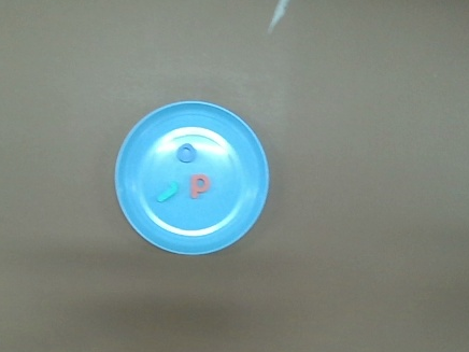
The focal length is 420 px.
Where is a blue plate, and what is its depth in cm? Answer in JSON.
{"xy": [222, 217], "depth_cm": 56.1}
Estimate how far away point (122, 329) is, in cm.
58.5
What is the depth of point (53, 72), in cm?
53.4
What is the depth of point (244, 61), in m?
0.541
